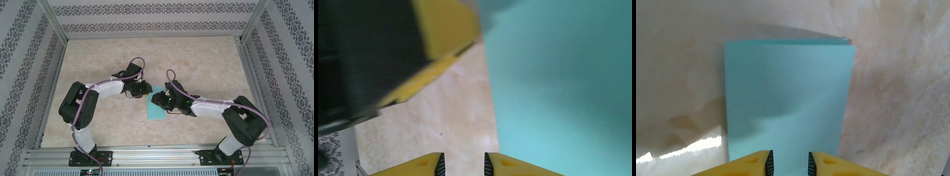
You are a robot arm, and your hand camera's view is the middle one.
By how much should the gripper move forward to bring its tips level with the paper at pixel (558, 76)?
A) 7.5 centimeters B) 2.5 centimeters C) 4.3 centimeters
C) 4.3 centimeters

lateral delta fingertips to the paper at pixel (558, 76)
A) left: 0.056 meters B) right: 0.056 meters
B) right: 0.056 meters

